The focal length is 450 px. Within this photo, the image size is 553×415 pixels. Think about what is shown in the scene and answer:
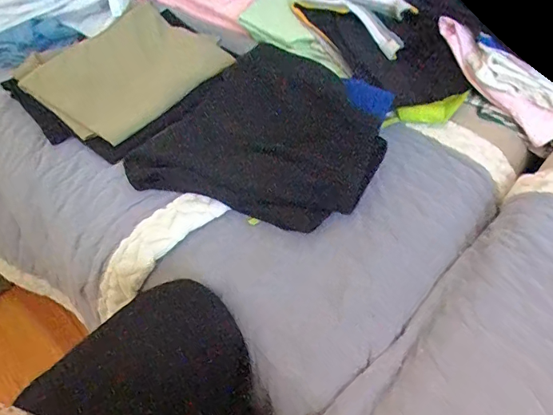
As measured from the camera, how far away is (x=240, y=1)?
637 mm

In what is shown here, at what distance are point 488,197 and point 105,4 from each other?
60.1cm

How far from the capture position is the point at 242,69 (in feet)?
1.782

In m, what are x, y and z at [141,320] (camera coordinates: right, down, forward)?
(-0.110, 0.091, 0.363)

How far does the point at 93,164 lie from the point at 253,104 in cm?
19.7

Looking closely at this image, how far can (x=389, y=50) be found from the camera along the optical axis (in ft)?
1.856

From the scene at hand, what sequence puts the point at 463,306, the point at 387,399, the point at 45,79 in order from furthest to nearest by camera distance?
the point at 45,79, the point at 463,306, the point at 387,399

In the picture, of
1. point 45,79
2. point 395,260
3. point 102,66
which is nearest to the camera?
point 395,260

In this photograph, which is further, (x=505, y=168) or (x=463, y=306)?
(x=505, y=168)

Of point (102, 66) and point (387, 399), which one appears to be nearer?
point (387, 399)

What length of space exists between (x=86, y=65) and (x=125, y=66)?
71 mm

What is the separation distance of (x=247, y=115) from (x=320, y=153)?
0.094 metres

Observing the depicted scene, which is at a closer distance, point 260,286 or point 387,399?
point 387,399

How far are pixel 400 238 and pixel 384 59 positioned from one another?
26.1cm

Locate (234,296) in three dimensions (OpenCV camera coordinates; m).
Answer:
(-0.039, 0.082, 0.415)

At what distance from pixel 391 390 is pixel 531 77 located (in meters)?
0.421

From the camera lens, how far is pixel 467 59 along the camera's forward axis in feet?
1.861

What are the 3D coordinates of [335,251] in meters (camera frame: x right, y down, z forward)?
(0.058, 0.044, 0.446)

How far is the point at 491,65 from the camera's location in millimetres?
554

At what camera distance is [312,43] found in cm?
60.7

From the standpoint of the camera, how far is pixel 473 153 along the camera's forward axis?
516mm

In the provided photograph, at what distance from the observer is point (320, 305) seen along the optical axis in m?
0.418

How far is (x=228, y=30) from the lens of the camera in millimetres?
639
